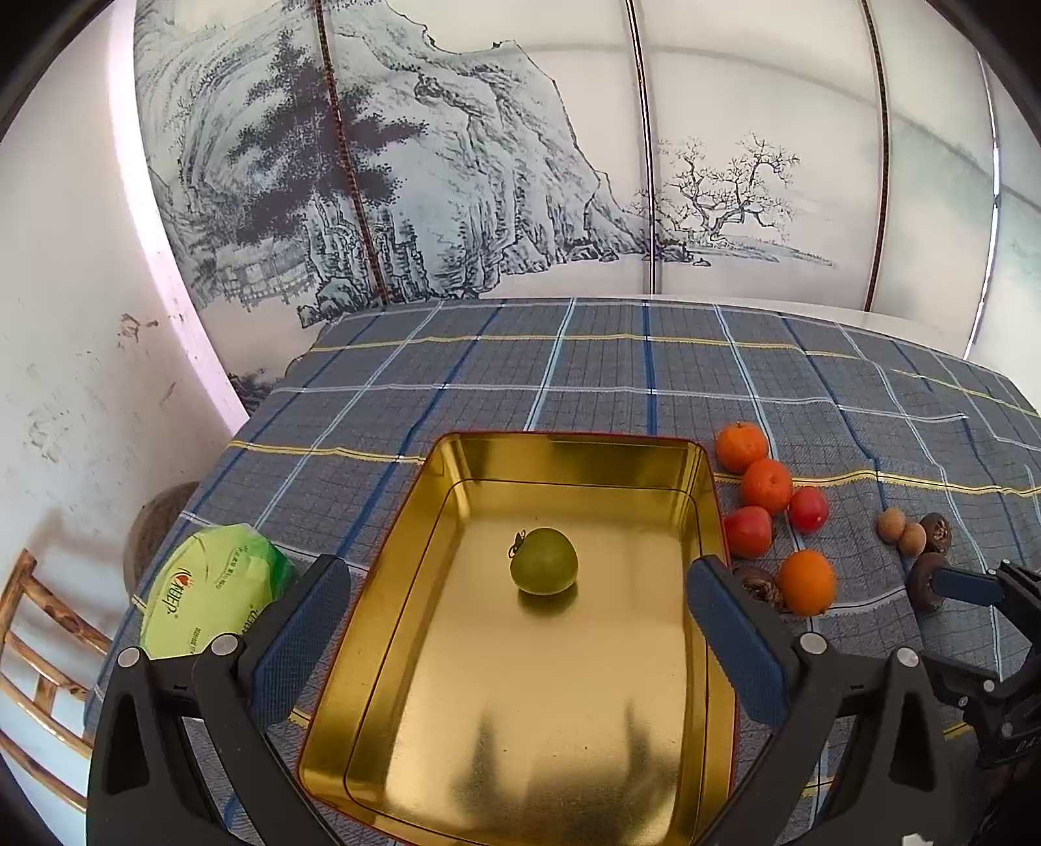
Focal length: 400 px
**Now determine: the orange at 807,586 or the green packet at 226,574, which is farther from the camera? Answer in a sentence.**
The green packet, it's more distant.

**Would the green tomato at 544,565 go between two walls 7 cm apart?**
Yes.

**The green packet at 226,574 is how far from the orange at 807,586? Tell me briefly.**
33.6 cm or so.

